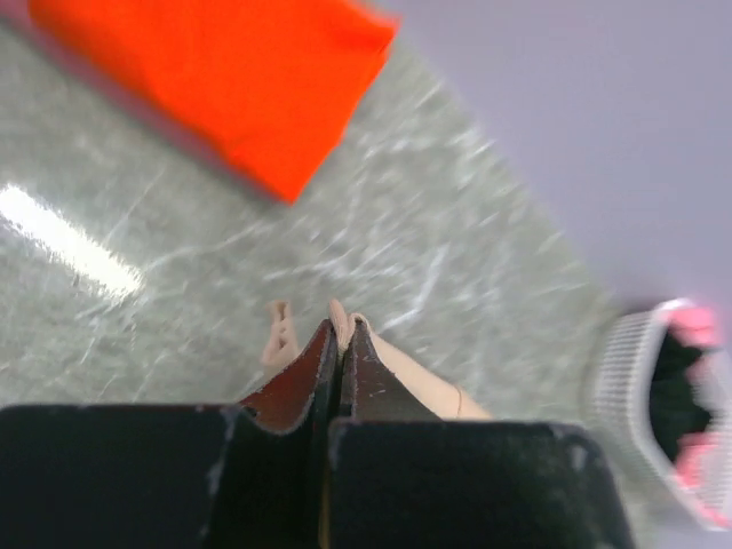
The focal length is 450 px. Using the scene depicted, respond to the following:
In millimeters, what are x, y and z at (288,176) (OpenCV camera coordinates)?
(-63, -84, 372)

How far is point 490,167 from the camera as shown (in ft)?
1.93

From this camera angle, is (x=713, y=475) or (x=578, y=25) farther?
(x=713, y=475)

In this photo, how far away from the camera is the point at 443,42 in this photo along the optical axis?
0.51 meters

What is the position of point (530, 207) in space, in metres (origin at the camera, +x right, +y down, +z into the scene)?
(0.233, -0.098, 0.628)

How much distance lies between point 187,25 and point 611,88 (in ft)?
1.35

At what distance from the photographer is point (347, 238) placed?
461 mm

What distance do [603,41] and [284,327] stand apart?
1.348 ft

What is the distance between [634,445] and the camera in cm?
61.1

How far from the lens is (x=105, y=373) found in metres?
0.34

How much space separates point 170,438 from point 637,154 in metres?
0.59

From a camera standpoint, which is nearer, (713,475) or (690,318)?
(690,318)

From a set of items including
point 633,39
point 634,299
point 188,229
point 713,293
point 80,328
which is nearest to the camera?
point 80,328

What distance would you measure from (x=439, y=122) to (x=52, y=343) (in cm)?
45.6

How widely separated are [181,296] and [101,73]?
0.17 metres

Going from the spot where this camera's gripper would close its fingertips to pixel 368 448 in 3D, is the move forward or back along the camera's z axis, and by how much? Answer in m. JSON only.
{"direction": "back", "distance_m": 0.117}

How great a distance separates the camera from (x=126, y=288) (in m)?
0.35

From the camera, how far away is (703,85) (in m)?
0.42

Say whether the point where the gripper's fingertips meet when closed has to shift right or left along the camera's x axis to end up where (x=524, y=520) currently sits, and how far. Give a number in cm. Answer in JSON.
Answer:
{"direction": "right", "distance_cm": 1.6}

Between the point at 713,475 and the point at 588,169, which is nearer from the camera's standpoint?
the point at 588,169

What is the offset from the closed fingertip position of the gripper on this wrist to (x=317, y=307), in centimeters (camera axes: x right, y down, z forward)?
(-4.0, 1.1, 28.6)

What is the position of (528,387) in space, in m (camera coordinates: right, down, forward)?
(0.220, 0.146, 0.595)

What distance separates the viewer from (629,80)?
44.6 centimetres

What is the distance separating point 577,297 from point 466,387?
0.26 m

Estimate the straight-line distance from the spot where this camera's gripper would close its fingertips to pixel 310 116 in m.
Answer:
0.27

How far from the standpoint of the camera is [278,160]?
36.4 centimetres

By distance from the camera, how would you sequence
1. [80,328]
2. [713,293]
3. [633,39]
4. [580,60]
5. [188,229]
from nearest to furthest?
[80,328]
[188,229]
[633,39]
[580,60]
[713,293]
